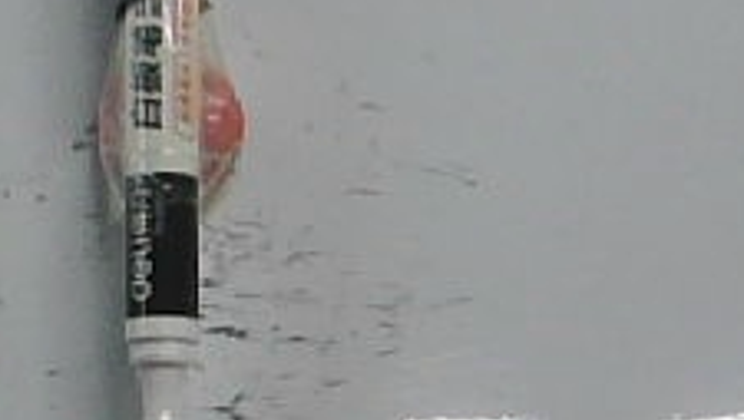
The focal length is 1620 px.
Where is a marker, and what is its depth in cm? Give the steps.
Location: (166, 114)
Opposite edges: (104, 127), (239, 127)
Size in the image = 239 - 104 = 135 px
Physical size ≈ 2.7 cm
Distance from the camera = focal length · physical size / size in the image = 1620 · 2.7 / 135 = 32.4 cm
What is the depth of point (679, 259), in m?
0.333
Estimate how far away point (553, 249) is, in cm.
33.4
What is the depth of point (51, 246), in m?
0.338
